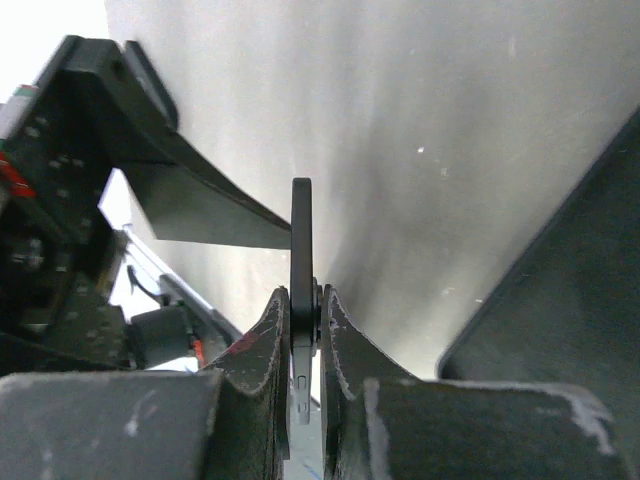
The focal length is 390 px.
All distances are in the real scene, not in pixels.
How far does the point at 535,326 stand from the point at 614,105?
8.2cm

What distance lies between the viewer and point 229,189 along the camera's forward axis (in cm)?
18.1

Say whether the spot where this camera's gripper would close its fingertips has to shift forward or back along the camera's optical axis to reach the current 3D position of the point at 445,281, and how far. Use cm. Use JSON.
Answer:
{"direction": "forward", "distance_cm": 3.6}

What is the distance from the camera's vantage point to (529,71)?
0.14m

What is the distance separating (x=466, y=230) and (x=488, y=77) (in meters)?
0.06

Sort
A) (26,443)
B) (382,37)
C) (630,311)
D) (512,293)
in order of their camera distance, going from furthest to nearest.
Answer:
(382,37) > (512,293) > (630,311) > (26,443)

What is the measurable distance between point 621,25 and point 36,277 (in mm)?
210

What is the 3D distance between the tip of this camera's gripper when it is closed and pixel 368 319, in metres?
0.09

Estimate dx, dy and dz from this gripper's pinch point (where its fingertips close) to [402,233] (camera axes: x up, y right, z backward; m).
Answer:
(0.025, 0.046, -0.050)

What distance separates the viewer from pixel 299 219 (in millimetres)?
146

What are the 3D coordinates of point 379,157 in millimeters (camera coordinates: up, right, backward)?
(44, 31, -202)

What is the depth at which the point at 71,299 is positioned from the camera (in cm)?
14.5

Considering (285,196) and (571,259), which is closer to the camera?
(571,259)

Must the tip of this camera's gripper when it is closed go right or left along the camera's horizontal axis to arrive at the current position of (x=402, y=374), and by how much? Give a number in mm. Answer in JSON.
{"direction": "right", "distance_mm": 19}

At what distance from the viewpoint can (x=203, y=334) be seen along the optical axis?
0.43 meters

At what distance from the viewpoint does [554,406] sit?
0.03 metres

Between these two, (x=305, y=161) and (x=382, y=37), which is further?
(x=305, y=161)

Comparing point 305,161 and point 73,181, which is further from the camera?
point 305,161

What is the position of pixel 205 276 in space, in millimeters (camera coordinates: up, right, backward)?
(-36, -123, -422)

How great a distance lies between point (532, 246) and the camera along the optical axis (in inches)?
5.87

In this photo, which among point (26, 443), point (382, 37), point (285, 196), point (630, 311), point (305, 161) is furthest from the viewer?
point (285, 196)

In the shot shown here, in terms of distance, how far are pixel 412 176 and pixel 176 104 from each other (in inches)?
11.97

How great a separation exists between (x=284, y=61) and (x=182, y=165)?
0.401 ft

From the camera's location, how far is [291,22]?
9.28 inches

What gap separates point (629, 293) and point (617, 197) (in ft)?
0.10

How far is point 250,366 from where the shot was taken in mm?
77

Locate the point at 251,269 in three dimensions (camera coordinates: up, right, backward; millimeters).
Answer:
(-22, -58, -335)
